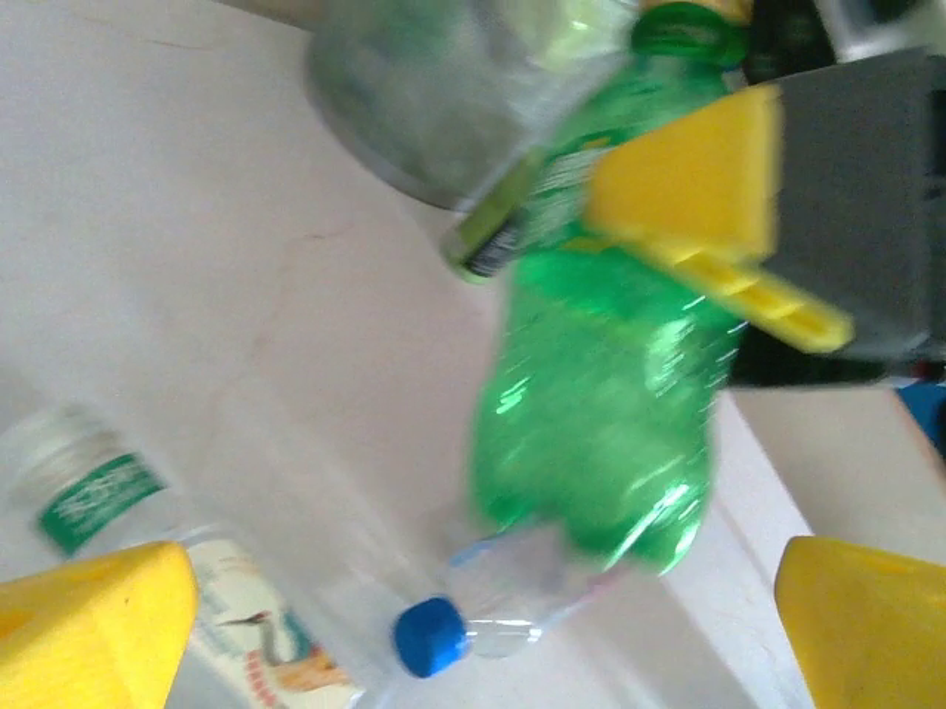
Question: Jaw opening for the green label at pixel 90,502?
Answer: around 1.7 centimeters

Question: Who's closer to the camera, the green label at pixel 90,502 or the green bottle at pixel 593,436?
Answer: the green bottle

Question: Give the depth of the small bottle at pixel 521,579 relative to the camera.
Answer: around 32.5 centimeters

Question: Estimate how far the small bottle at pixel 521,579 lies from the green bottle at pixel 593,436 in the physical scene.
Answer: around 22.2 centimeters

